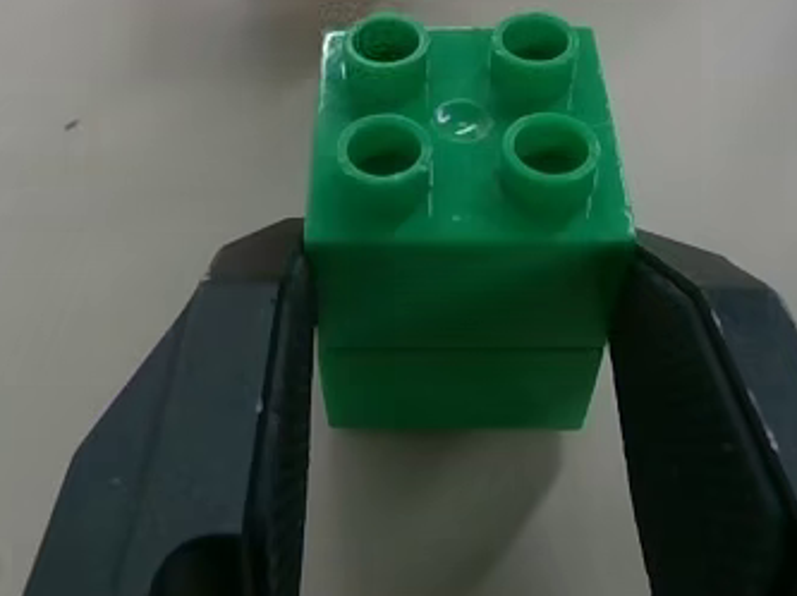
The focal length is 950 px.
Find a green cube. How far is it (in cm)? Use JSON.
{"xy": [467, 223], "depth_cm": 9.3}
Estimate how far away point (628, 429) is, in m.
0.096
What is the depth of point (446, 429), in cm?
11.1
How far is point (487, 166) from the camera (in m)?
0.098
